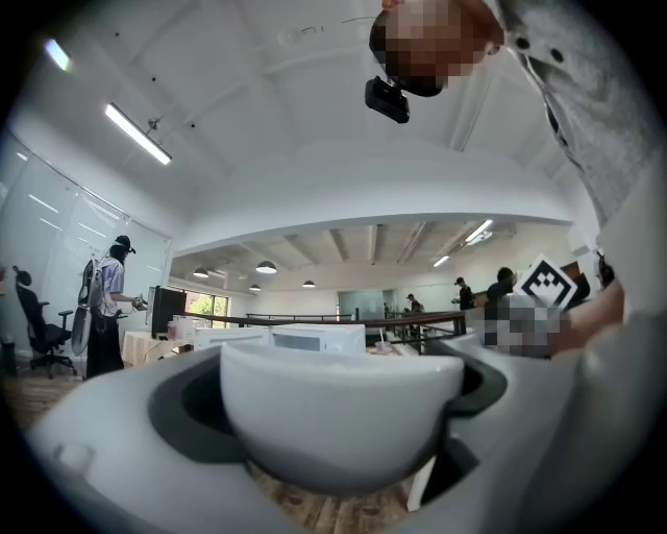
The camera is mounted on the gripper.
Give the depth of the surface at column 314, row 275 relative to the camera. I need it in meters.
6.536 meters

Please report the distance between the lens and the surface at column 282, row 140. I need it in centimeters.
211.4 centimeters

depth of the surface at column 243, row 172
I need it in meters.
2.419 meters

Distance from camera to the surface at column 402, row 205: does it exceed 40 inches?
yes

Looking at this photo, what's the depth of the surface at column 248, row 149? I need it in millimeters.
2161 millimeters

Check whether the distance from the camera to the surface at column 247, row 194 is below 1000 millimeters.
no

